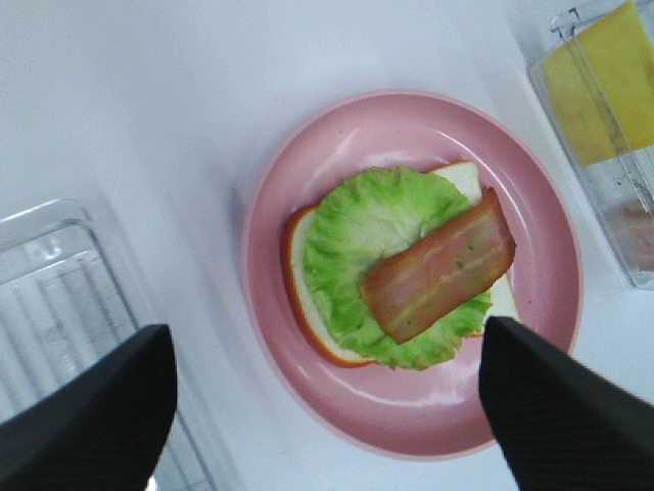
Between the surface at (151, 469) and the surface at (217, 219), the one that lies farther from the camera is the surface at (217, 219).
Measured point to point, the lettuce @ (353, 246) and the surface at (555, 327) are 0.140 m apart.
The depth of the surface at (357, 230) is 0.285 m.
